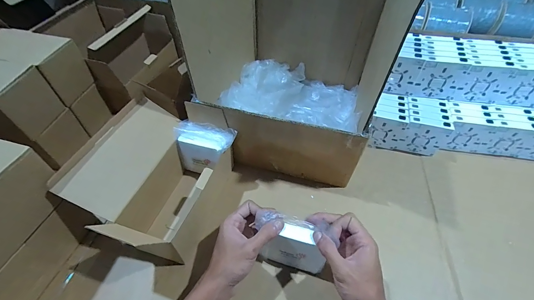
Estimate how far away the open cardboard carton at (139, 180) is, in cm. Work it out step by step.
Edges: (80, 150), (209, 229)
Real span ≈ 26.6 cm
Span in pixels = √((209 - 80)² + (229 - 150)²) = 151 px
Focal length ≈ 260 px
Distance from the camera = focal length · real span / span in pixels = 260 · 26.6 / 151 = 45.8 cm
